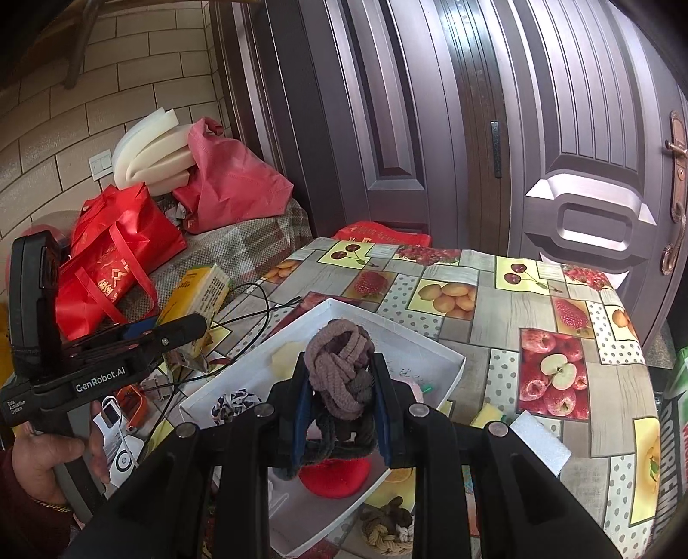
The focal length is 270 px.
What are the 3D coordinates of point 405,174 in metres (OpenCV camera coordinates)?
(0.213, -0.388, 0.802)

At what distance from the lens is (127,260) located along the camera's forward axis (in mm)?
411

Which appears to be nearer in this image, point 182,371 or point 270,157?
point 182,371

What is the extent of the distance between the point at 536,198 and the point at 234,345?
876mm

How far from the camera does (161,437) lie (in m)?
0.294

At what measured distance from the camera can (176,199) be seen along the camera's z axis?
0.668 m

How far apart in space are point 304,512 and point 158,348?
21.5cm

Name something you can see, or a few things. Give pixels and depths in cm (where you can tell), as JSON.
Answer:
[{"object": "table", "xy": [558, 292], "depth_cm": 39.8}, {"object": "brown knotted rope", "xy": [340, 365]}, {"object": "yellow sponge", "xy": [488, 415], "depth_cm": 22.4}, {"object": "white tray", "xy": [425, 348], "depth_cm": 34.3}, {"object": "braided rope knot", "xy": [386, 527]}, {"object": "tissue pack", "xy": [196, 292], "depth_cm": 17.9}]

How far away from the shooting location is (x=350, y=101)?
0.734 meters

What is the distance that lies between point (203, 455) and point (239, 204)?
682mm

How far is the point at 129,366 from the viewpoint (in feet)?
0.348

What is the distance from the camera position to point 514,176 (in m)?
0.598

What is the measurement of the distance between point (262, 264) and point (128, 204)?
41.0cm

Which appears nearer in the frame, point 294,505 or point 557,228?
point 294,505

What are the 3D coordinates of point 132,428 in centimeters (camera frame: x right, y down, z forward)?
(-36.2, 23.8, 30.6)

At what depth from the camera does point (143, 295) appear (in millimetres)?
486

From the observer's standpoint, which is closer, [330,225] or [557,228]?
[557,228]

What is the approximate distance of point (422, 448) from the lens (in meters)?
0.064
